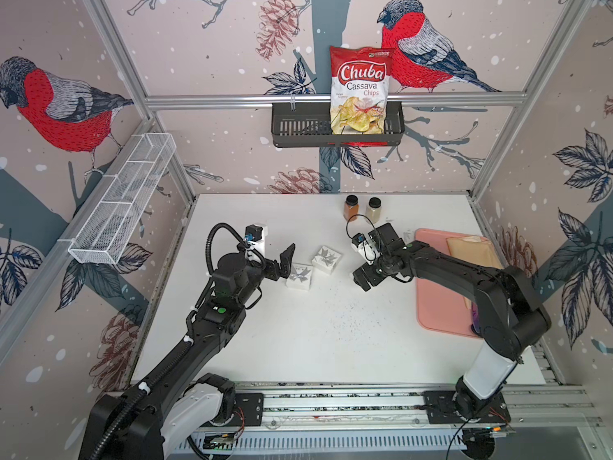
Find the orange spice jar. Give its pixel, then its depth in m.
(351, 205), 1.081 m
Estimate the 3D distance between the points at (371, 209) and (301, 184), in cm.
32.9
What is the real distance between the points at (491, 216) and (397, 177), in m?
0.391
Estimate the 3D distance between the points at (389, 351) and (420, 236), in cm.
43.4
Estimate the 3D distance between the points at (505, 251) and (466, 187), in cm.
30.6
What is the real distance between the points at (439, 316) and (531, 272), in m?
0.343
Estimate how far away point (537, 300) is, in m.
0.908
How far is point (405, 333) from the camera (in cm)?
87.3
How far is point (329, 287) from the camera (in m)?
0.968
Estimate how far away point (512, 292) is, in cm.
52.3
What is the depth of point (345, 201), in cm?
108.4
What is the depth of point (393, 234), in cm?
75.6
